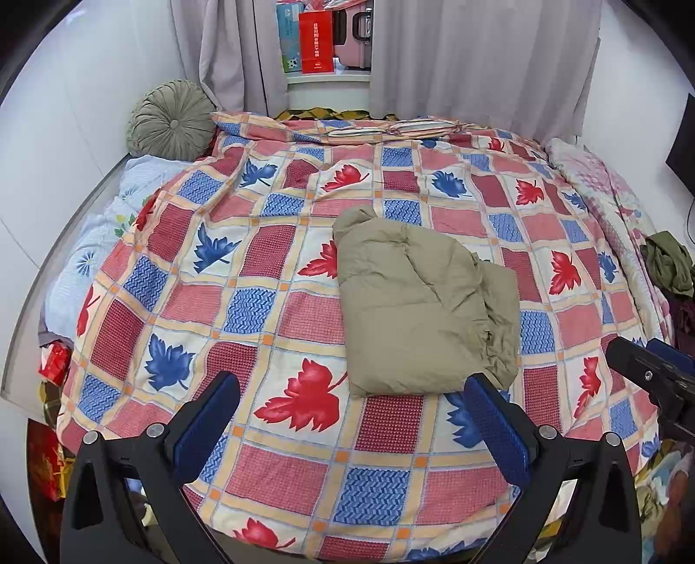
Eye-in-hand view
Prompt: Is the surface at column 334, row 195 less than 33cm away from where the picture was taken? Return a boolean.
Response: False

Prompt: Determine the distance from the surface at column 162, row 372 to the surface at column 425, row 390. I need it in cm. Number only.
Response: 47.8

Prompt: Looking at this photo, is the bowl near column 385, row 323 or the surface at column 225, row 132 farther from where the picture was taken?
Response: Bowl not found

Prompt: Find a leaf-patterned quilt. Give the pixel, then the depth in cm.
Response: column 269, row 304, 49.6cm

